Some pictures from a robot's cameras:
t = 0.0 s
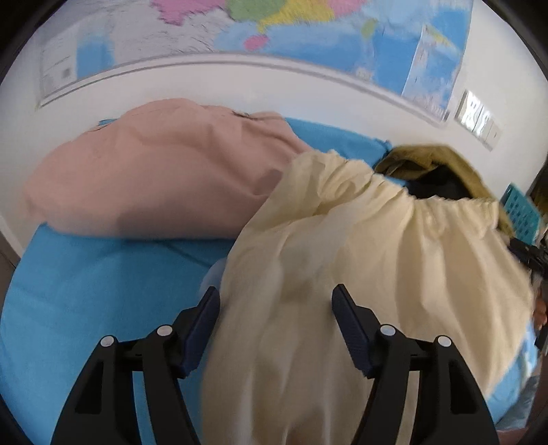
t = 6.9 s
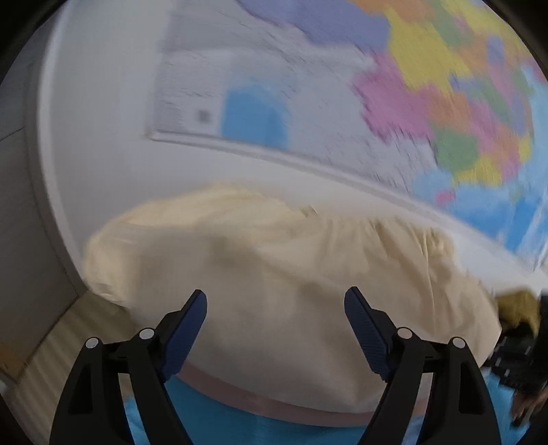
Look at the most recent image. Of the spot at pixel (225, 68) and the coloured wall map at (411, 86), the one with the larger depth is the spot at pixel (225, 68).
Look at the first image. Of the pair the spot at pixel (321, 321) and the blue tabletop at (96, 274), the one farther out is the blue tabletop at (96, 274).
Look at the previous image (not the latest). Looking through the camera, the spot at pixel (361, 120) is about 13 inches away.
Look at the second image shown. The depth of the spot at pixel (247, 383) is 6 inches.
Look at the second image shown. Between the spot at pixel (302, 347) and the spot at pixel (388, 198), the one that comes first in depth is the spot at pixel (302, 347).
